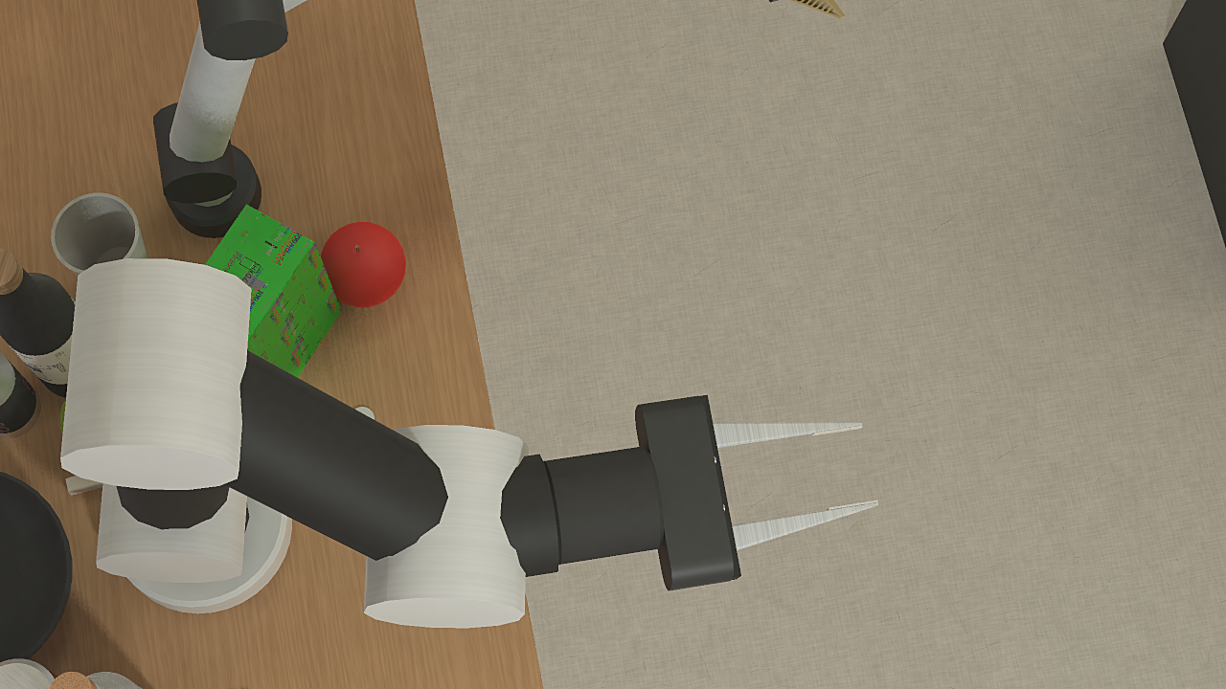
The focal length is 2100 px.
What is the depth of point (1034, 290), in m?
2.740
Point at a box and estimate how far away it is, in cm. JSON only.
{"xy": [279, 288], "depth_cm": 159.0}
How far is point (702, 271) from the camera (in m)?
2.751
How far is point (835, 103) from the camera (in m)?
2.824
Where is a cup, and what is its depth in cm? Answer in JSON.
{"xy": [96, 232], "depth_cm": 173.8}
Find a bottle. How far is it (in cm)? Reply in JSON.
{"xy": [36, 322], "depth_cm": 158.4}
